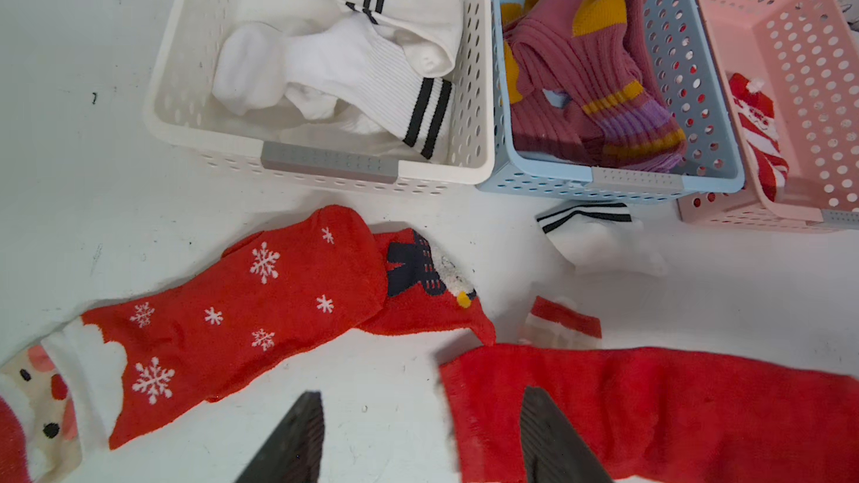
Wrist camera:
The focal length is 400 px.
Prompt: lateral delta fingertips to the snowflake sock seen at (152,356)
Report lengths in inches.
Response: Left: 6.5 in.

Prompt: Distance from the jaw tips to the red sock seen at (799,445) along the approach axis? Report lengths in inches.
Response: ~2.2 in.

Prompt: How much approach distance remains between the fingertips and the snowflake sock seen at (152,356)? Report lengths in inches.
Response: ~4.3 in.

Prompt: The red sock seen at (799,445) — how much sideways and how much up or down to line up? Report lengths in inches.
Response: Right: 7.2 in / down: 4.2 in.

